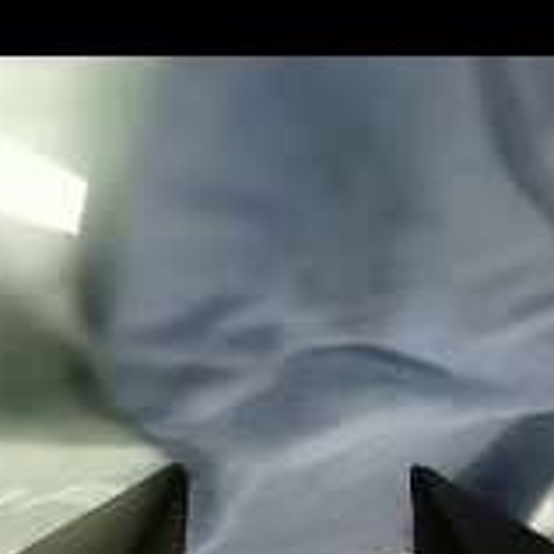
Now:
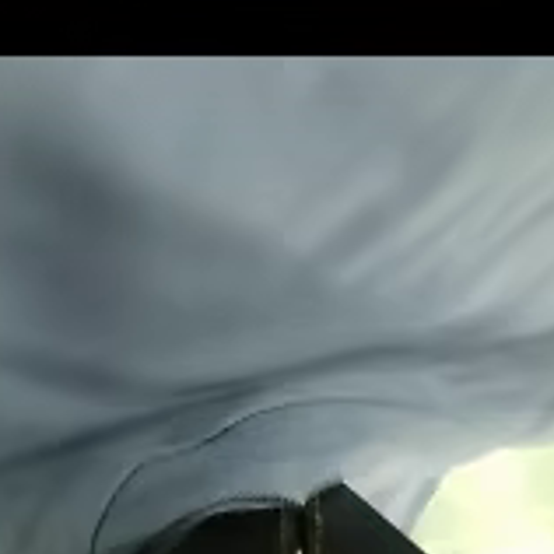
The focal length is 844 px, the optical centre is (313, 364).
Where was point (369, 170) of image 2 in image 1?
out of view
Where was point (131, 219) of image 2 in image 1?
out of view
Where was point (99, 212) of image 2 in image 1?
out of view
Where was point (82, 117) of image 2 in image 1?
out of view
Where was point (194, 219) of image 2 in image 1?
out of view
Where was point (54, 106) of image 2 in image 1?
out of view
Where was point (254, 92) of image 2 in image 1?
out of view
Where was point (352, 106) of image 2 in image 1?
out of view
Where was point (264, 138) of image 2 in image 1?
out of view
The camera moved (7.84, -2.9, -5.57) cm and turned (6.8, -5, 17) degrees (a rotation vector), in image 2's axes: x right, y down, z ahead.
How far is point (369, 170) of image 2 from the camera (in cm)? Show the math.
Same point in image 1: out of view, so can't triangulate
Depth by eye ≈ 21.2 cm
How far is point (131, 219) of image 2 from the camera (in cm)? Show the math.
Same point in image 1: out of view, so can't triangulate
Depth by eye ≈ 17.4 cm
